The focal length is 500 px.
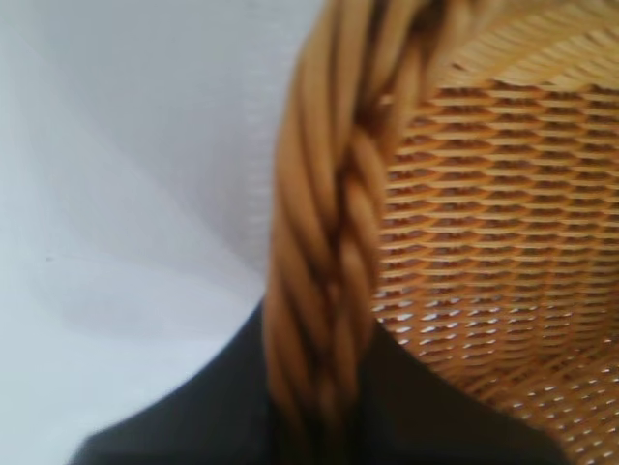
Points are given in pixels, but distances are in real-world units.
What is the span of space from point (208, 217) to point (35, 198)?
2.40 inches

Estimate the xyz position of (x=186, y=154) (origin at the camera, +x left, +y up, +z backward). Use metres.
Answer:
(0.049, 0.024, -0.188)

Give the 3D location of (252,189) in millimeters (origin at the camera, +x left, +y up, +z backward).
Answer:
(25, 12, -199)

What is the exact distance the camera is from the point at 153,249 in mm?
198

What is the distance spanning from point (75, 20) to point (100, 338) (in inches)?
4.74

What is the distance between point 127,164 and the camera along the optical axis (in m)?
0.184

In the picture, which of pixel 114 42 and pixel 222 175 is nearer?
pixel 114 42

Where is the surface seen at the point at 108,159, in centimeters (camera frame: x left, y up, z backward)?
(7.5, 2.2, -18.2)

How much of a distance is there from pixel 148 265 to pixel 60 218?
0.119 feet

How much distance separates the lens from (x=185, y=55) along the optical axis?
17.6 centimetres

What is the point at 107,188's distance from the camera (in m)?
0.185

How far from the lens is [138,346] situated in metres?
0.210

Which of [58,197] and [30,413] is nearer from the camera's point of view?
[58,197]

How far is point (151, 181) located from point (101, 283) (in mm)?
46

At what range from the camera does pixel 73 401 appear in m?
0.211

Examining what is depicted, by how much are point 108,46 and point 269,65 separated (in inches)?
2.16

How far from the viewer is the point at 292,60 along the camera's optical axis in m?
0.186

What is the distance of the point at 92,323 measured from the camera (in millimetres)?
201

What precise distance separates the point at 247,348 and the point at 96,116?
12.3 cm

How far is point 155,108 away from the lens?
0.180 meters

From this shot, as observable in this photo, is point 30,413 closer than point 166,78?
No
